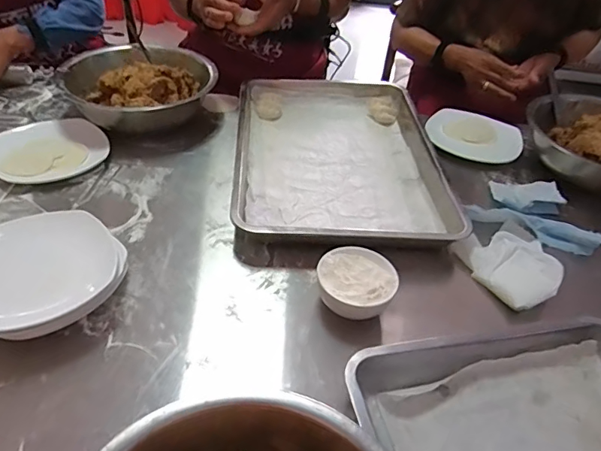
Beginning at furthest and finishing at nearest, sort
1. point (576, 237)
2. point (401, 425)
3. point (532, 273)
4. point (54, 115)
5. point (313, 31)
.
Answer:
point (313, 31) > point (54, 115) > point (576, 237) > point (532, 273) > point (401, 425)

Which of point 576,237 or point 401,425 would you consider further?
point 576,237

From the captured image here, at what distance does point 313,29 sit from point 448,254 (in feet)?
1.94

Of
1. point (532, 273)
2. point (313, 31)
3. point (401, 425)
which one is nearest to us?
point (401, 425)

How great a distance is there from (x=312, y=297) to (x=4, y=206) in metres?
0.47

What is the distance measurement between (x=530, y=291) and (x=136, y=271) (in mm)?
498

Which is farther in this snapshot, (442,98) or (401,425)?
(442,98)

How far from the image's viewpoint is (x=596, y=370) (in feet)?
1.76

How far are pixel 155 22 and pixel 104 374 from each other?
7.580ft

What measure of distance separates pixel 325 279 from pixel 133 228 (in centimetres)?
29.3

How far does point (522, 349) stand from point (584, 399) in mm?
76

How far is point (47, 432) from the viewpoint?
46.1 centimetres

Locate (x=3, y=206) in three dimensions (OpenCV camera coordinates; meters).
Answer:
(-0.432, -0.028, 0.693)

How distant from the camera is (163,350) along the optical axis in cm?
53.7

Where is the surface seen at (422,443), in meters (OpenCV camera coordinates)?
(0.121, 0.216, 0.479)

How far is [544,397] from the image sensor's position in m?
0.52

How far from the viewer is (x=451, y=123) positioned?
0.90 metres

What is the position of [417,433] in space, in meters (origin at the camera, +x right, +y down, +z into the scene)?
(0.118, 0.210, 0.487)

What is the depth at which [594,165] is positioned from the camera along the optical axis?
768mm

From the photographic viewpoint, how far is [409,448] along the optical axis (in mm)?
474

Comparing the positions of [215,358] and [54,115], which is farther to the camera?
[54,115]

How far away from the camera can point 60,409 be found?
0.48 m

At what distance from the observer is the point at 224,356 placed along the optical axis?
0.54 meters
